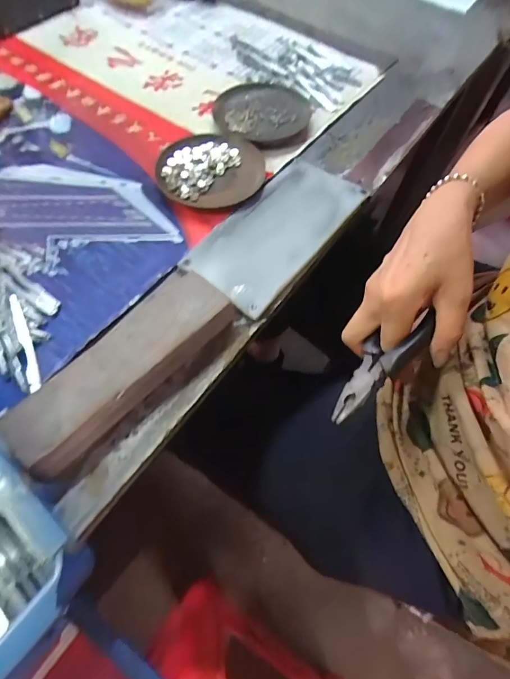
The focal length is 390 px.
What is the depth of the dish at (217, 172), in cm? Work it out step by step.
Edges: (155, 172), (265, 172)
Actual span: about 11.7 cm
Apparent span = 265 - 155 = 110 px
Depth = focal length * actual span / apparent span = 390 * 11.7 / 110 = 41.5 cm
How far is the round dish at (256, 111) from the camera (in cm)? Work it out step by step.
Edges: (212, 114), (311, 114)
Actual span: about 11.8 cm
Apparent span = 311 - 212 = 99 px
Depth = focal length * actual span / apparent span = 390 * 11.8 / 99 = 46.5 cm
